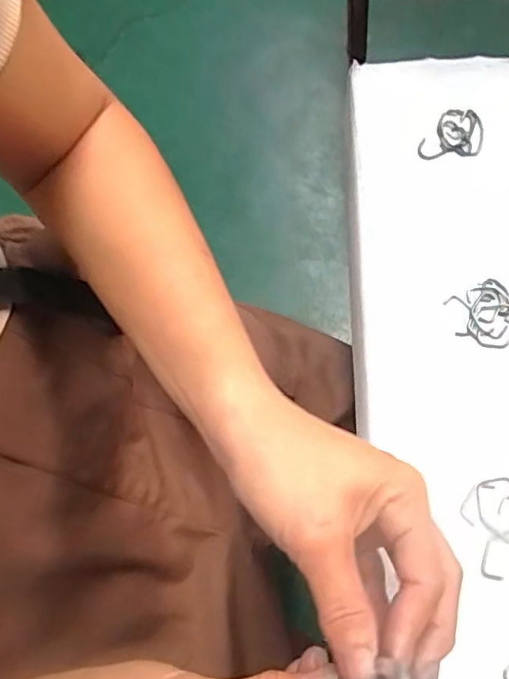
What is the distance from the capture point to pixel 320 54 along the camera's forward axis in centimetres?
149.3

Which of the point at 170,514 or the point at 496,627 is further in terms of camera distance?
the point at 170,514

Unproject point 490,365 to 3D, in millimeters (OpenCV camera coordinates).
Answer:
(156, 18, 338)

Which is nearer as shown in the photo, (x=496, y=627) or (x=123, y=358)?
(x=496, y=627)

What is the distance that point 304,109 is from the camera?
1.568m

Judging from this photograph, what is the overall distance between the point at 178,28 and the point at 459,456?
6.122ft

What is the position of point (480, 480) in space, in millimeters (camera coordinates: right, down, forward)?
(142, 89, 317)

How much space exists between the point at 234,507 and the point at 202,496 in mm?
28

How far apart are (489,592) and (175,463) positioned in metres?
0.242

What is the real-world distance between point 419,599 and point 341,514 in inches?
1.70

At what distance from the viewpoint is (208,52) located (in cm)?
182.1

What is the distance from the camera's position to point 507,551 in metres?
0.299

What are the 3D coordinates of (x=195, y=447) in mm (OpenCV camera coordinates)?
(-41, 86, 433)

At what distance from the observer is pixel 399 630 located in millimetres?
186

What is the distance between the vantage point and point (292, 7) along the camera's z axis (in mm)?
1558

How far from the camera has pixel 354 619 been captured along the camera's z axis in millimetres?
187

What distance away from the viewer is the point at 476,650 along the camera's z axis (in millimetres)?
283

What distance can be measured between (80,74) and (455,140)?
0.814 feet

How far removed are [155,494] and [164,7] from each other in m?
1.825

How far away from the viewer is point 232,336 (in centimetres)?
25.5
